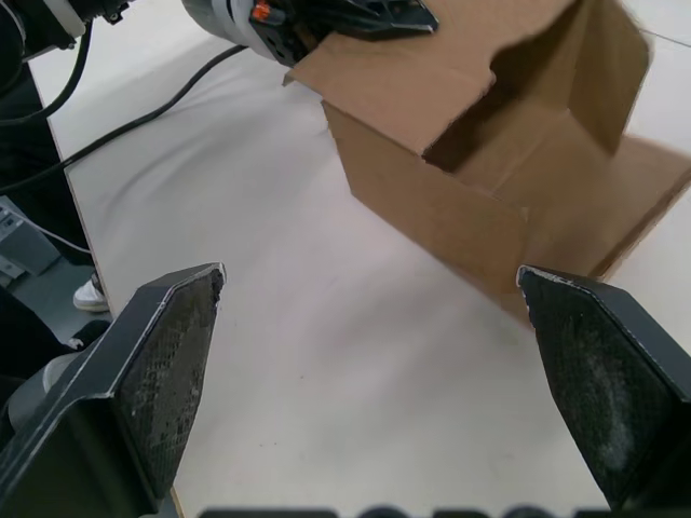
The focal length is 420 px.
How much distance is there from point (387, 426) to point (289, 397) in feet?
0.153

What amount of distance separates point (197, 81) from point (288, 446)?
0.968 feet

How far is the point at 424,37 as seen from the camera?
17.9cm

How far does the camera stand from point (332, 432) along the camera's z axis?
0.597 feet

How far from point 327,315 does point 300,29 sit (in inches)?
5.59

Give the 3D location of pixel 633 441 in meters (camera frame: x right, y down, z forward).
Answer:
(0.044, 0.028, 0.064)

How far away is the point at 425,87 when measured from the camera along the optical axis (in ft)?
0.544

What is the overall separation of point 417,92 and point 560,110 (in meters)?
0.109

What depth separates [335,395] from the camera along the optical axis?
0.625ft

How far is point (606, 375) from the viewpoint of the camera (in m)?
0.070

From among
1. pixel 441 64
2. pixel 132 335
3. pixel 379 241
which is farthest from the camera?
pixel 379 241

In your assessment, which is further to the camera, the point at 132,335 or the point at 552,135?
the point at 552,135

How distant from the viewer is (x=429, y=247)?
0.713 ft

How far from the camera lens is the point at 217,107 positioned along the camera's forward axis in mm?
328

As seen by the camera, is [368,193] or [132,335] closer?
[132,335]

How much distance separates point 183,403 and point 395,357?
129mm

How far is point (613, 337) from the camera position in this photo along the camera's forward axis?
68 millimetres

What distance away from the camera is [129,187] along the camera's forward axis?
1.017 ft

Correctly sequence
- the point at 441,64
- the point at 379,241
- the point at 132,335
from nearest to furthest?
the point at 132,335 → the point at 441,64 → the point at 379,241

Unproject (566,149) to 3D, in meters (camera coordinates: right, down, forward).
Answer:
(0.114, -0.055, 0.219)

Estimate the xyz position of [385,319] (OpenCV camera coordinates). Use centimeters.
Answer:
(1.9, 3.1, 20.6)

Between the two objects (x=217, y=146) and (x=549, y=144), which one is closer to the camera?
(x=549, y=144)

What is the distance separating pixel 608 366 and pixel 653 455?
1.4cm
